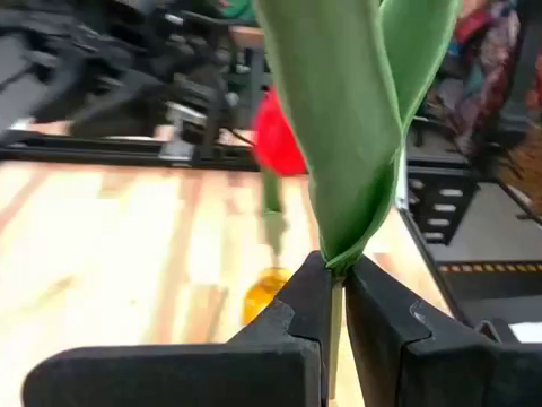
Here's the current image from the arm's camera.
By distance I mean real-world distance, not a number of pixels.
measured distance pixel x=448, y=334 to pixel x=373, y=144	4 centimetres.
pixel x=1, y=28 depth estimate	393 centimetres.
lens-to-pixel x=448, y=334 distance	6 centimetres.
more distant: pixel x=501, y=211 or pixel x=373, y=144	Pixel x=501, y=211.
